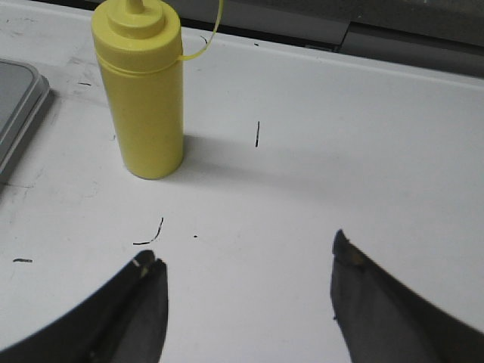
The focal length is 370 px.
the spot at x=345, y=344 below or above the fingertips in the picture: Below
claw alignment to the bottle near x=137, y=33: Left: 7.2 cm, up: 7.0 cm
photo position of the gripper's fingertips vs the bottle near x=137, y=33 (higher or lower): Lower
